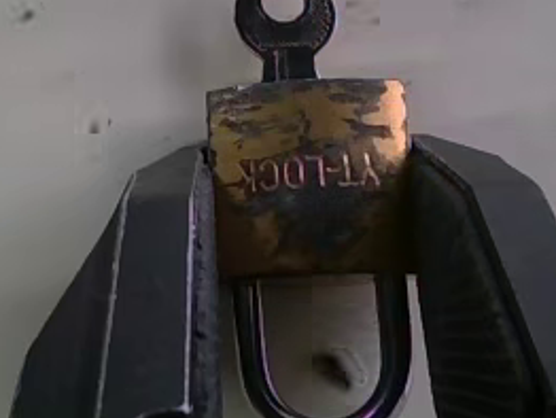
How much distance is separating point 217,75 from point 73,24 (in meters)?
0.022

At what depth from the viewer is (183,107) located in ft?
0.375

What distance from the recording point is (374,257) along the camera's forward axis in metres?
0.091

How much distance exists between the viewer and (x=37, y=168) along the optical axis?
0.111m

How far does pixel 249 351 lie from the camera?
0.096 m

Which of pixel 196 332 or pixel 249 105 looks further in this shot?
pixel 249 105

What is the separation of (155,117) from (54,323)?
0.050 metres

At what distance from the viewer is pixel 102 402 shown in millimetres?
63

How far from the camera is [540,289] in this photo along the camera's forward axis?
6.9 cm

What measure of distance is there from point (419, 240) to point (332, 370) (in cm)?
2.0

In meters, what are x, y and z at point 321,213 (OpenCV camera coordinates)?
(0.005, 0.000, 0.093)

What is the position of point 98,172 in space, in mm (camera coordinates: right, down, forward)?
(-24, -5, 112)

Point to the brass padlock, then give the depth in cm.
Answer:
(306, 177), 9.3 cm

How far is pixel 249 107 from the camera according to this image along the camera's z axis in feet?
0.312

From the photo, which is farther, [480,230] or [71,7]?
[71,7]

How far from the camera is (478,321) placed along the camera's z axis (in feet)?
0.237
